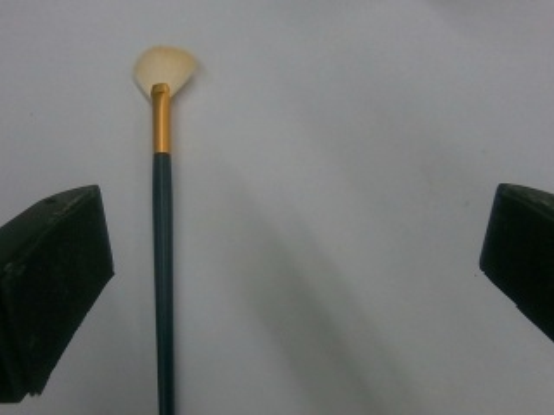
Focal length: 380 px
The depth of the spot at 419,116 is 184 millimeters.
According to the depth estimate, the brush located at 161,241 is 152 millimeters from the camera.
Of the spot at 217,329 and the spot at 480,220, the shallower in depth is the spot at 217,329.
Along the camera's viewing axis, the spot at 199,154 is 169 millimeters out.
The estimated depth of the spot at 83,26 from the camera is 186 millimeters.
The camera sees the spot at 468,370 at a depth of 148 millimeters.
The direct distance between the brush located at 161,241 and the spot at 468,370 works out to 132 millimeters.
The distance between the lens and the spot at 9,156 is 161 millimeters.
